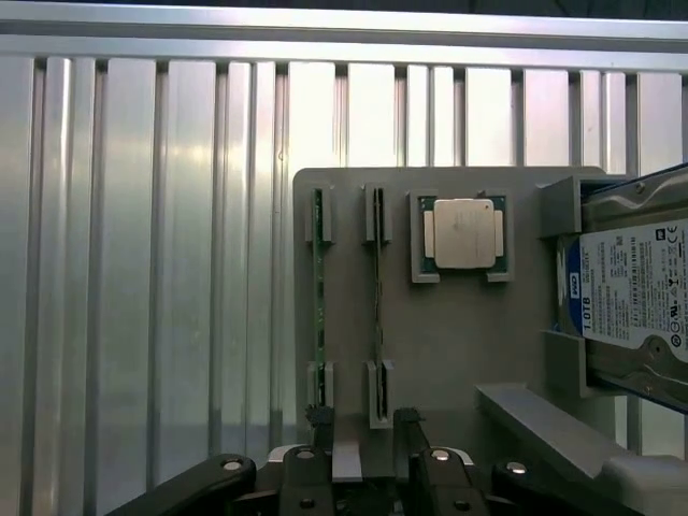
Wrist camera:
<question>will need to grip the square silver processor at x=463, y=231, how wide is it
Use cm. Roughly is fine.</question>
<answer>4 centimetres</answer>
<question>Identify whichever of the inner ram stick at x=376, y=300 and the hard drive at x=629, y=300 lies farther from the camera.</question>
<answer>The inner ram stick</answer>
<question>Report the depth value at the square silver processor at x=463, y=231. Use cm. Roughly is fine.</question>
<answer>26 centimetres</answer>
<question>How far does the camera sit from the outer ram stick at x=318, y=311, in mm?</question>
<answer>251 millimetres</answer>
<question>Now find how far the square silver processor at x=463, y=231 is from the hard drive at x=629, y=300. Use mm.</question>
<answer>94 millimetres</answer>
